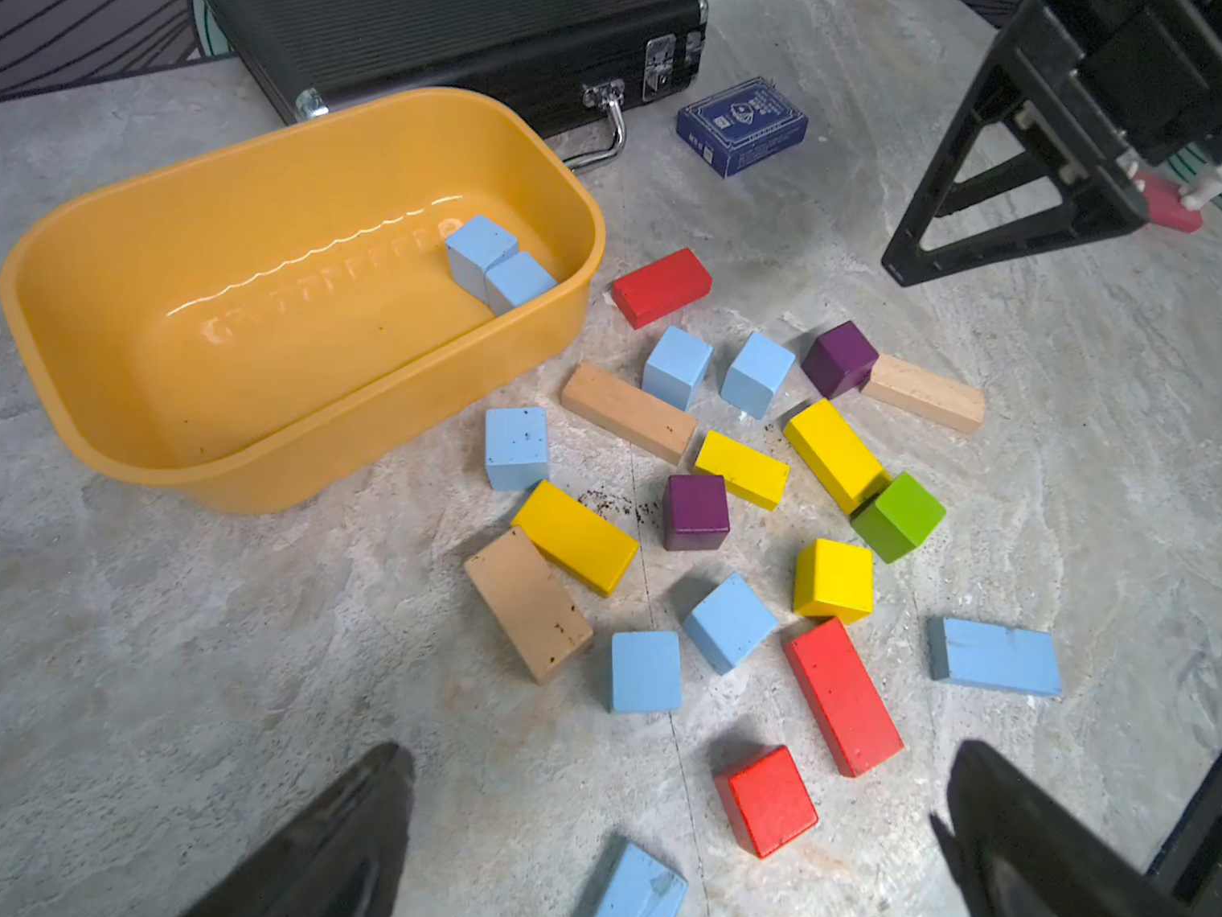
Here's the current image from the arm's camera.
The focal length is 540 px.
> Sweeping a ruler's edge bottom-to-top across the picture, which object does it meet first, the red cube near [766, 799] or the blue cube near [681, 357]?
The red cube.
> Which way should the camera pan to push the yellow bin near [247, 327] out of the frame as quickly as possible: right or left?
Right.
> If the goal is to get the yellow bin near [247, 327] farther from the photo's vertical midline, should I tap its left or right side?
Right.
